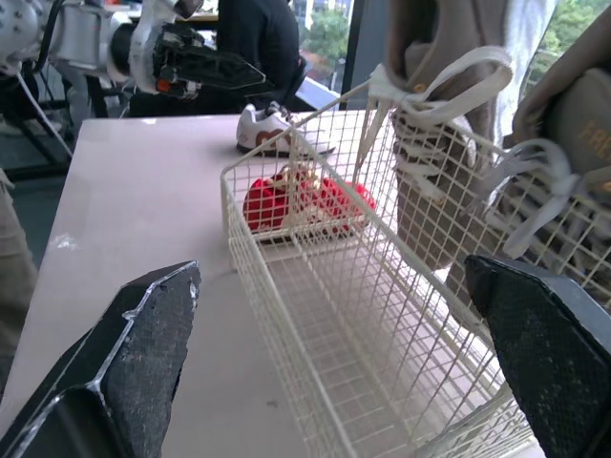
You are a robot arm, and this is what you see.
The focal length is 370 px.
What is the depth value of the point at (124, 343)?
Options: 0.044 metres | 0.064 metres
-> 0.064 metres
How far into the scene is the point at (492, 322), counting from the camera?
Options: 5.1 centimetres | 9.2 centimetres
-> 9.2 centimetres
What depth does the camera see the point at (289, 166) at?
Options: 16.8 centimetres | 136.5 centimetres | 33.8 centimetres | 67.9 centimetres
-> 33.8 centimetres
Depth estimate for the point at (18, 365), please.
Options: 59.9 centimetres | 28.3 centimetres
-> 28.3 centimetres
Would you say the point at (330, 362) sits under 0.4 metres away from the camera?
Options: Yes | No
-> Yes
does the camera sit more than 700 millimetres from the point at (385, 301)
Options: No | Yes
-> No
